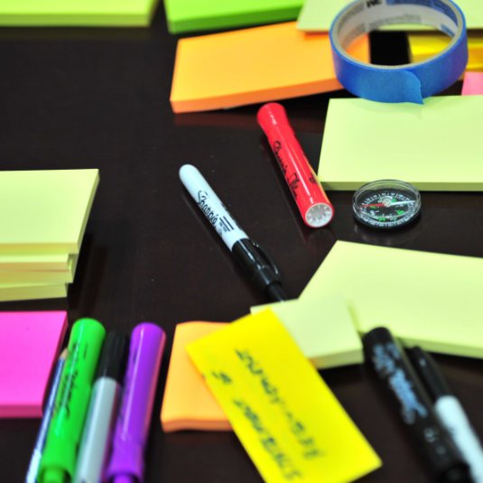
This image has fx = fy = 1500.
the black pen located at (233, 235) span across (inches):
0.5
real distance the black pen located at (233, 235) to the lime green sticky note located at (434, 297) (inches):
5.3
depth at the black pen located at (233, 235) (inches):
34.9
